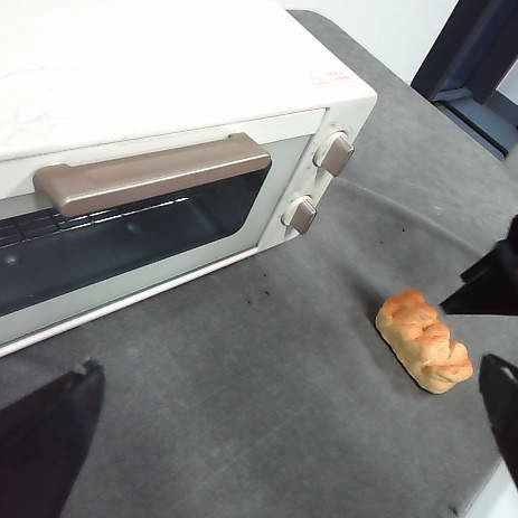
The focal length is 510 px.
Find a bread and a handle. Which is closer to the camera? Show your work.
Bread: at (435, 360), depth ≈ 47.4 cm
Handle: at (77, 190), depth ≈ 24.0 cm
Depths: 24.0 < 47.4
Closer: handle
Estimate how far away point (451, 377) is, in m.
0.472
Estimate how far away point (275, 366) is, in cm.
45.0
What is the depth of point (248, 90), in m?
0.337
